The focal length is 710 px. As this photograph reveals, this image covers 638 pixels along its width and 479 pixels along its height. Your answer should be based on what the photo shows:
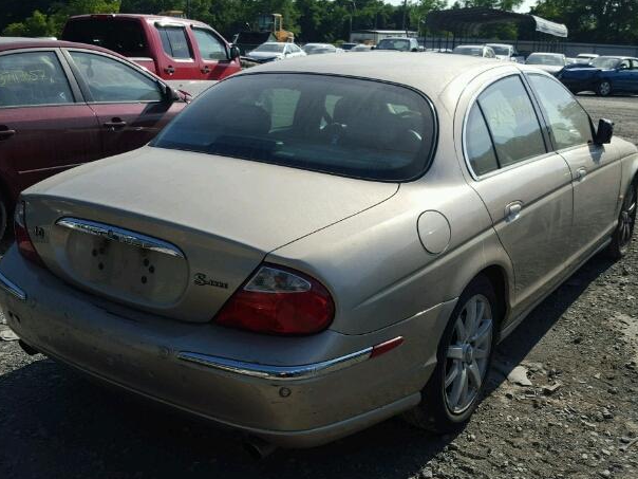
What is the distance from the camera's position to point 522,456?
300cm

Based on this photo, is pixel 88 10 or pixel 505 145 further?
pixel 88 10

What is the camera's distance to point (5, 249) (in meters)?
5.48

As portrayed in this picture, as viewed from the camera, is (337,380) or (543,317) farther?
(543,317)

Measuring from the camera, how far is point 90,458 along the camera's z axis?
2848mm

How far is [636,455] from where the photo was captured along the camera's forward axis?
305cm

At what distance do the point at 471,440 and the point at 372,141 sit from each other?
4.54ft

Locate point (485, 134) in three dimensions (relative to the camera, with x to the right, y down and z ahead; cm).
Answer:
(80, -50, 337)

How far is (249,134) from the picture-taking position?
10.8 feet

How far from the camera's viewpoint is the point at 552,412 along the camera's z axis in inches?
133

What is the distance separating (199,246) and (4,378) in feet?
5.55

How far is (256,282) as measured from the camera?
233 cm

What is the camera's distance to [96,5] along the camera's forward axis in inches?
2192

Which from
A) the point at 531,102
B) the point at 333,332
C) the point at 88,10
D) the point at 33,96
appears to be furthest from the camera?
the point at 88,10

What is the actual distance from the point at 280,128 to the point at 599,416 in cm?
205

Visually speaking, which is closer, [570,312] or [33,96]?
[570,312]

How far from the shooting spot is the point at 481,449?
119 inches

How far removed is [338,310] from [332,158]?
94 cm

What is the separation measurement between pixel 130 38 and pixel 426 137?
25.8 ft

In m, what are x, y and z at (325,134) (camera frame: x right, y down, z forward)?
(0.03, -0.47, 3.20)

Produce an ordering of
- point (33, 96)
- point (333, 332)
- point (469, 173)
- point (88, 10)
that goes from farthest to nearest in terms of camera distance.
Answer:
point (88, 10) > point (33, 96) > point (469, 173) > point (333, 332)

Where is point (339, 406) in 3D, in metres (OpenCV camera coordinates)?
(0.07, 0.57, 2.41)

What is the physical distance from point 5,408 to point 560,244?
297cm
